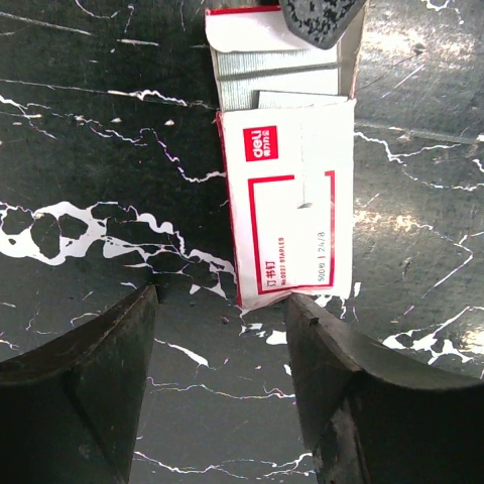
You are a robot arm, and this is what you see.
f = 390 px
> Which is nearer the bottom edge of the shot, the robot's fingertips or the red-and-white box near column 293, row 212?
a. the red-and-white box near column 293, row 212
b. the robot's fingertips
b.
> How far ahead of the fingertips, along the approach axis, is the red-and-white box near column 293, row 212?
0.7 cm.
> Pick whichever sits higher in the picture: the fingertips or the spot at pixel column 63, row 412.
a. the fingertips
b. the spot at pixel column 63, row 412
a.
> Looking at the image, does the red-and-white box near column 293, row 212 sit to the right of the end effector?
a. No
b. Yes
b.
